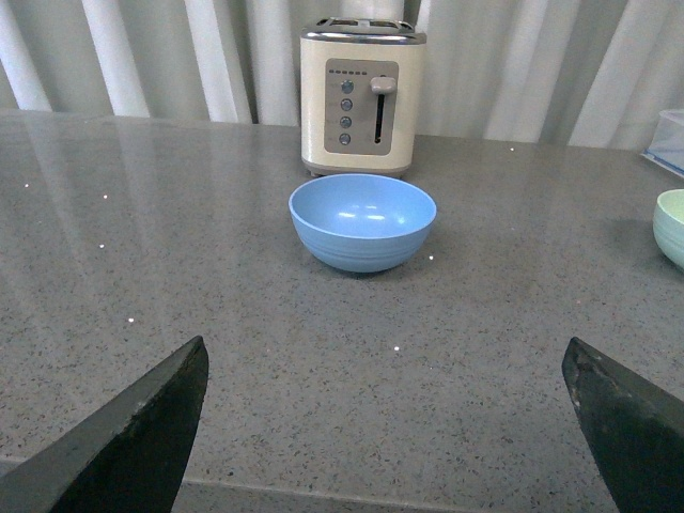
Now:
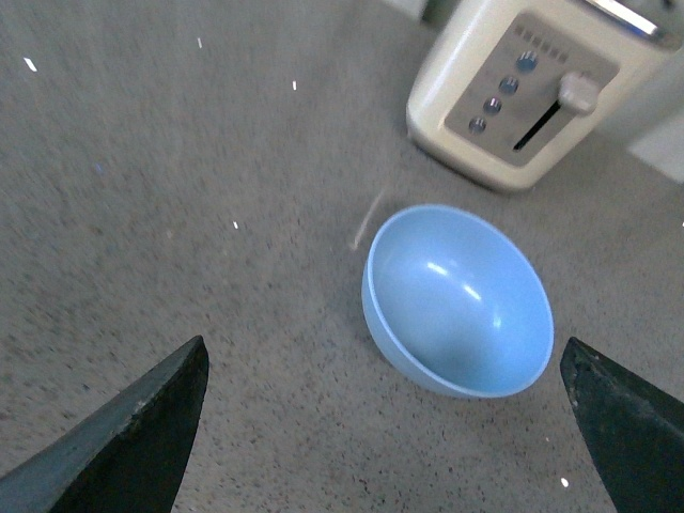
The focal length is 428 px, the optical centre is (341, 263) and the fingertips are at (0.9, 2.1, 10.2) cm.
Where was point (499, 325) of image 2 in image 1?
[405, 223]
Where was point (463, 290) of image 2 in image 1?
[373, 219]
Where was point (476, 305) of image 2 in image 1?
[386, 223]
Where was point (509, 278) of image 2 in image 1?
[400, 198]
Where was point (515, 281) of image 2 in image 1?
[403, 195]
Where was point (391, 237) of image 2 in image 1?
[304, 199]
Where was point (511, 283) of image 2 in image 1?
[401, 198]
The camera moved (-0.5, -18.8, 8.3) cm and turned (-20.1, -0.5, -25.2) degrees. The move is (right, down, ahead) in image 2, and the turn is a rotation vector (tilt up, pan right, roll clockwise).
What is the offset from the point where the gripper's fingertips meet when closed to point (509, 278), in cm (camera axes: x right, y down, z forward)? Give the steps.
Same point in image 1: (400, 198)
Lens distortion: small
Without the rotation = (400, 198) rotated by (20.1, 0.5, 25.2) degrees = (470, 72)
Disparity in y = 72 − 278 = -206 px
Pixels from centre = 72 − 263 = -191 px
Depth = (focal length × move down − pixels from centre × move ahead) ÷ disparity = (428 × (-18.8) − (-191) × 8.3) ÷ (-206) = (-8046.4 − (-1585.3)) ÷ (-206) = -6461.1 ÷ (-206) = 31.4 cm
Right of the camera = (x − centre x) × depth ÷ focal length = (509 − 341) × 31.4 ÷ 428 = 12.3 cm
Down from the camera = (y − centre y) × depth ÷ focal length = (278 − 263) × 31.4 ÷ 428 = 1.1 cm
Offset = (right, down, depth) − fingertips = (12.3, 1.1, 31.4) − (0.9, 2.1, 10.2) = (11.4, -1.0, 21.2) cm
Between the fingers? no
